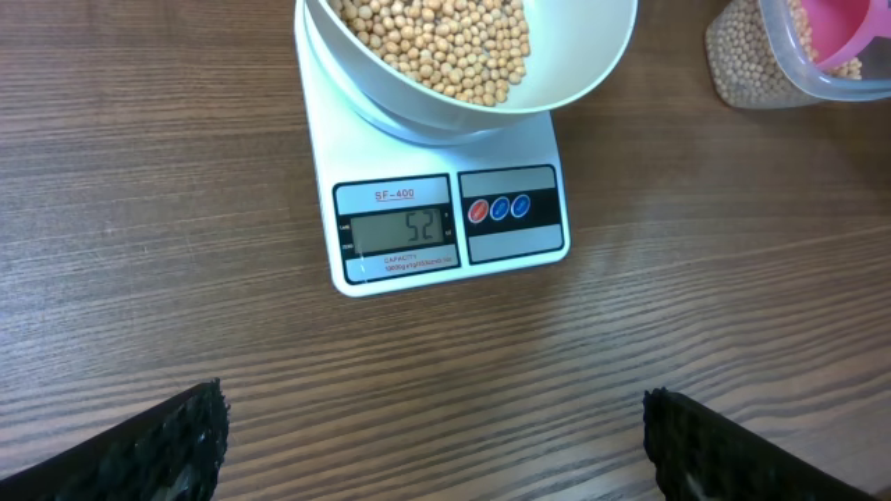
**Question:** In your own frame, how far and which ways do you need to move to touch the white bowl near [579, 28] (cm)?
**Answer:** Right by 7.3 centimetres, then up by 7.4 centimetres, then forward by 20.3 centimetres

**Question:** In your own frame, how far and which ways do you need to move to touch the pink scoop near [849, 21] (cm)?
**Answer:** Right by 27.6 centimetres, then up by 7.9 centimetres, then forward by 27.5 centimetres

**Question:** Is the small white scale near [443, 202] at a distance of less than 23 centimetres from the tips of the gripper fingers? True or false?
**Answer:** True

